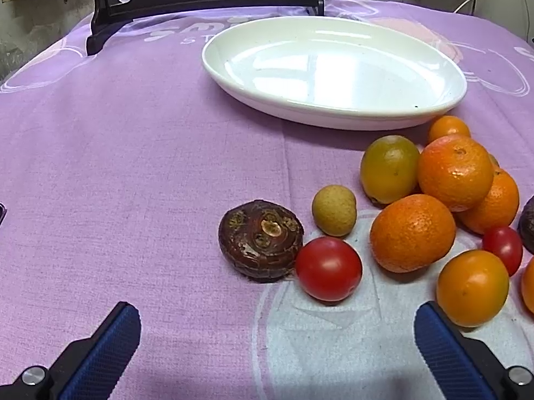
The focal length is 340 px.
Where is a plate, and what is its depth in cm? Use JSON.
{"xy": [322, 71], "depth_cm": 31.6}
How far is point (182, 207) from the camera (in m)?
0.199
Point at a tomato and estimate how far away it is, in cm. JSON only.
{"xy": [328, 263], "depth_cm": 14.8}
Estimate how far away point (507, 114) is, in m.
0.285
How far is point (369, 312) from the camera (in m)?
0.155
